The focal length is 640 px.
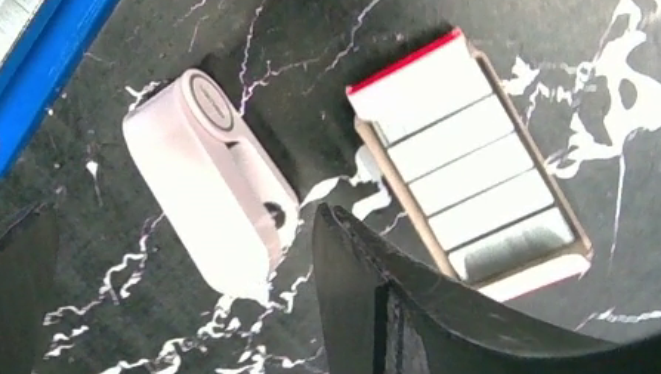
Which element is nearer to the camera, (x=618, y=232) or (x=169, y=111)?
(x=169, y=111)

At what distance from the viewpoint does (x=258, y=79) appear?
8.04 inches

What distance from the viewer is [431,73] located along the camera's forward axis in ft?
0.60

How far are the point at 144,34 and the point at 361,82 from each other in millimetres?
72

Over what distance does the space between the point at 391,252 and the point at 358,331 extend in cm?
1.4

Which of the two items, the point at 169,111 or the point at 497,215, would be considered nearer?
the point at 169,111

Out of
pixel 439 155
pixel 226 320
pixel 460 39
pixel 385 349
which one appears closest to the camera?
pixel 385 349

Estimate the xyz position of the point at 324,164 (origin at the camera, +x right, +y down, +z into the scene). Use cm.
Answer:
(-0.3, -0.7, 21.3)

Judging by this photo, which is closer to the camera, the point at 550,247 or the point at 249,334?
the point at 550,247

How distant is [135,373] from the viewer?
10.05 inches

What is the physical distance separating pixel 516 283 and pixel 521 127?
0.150 feet

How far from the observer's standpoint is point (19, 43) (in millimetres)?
177

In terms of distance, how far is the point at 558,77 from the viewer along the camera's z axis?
0.20 metres

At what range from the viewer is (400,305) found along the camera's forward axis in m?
0.09

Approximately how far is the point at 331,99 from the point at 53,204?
113 mm

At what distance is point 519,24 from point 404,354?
13.2 cm

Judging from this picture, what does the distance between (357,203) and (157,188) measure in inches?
2.66

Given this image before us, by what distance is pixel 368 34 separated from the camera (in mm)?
196

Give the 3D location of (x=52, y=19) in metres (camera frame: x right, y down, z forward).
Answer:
(-0.090, -0.054, 0.193)

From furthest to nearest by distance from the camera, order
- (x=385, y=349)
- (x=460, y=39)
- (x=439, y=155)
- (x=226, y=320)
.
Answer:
(x=226, y=320) → (x=439, y=155) → (x=460, y=39) → (x=385, y=349)

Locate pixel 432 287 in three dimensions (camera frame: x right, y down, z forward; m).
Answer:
(0.014, 0.014, 0.098)

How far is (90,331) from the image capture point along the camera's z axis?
0.823 feet

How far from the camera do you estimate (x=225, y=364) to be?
0.25 meters
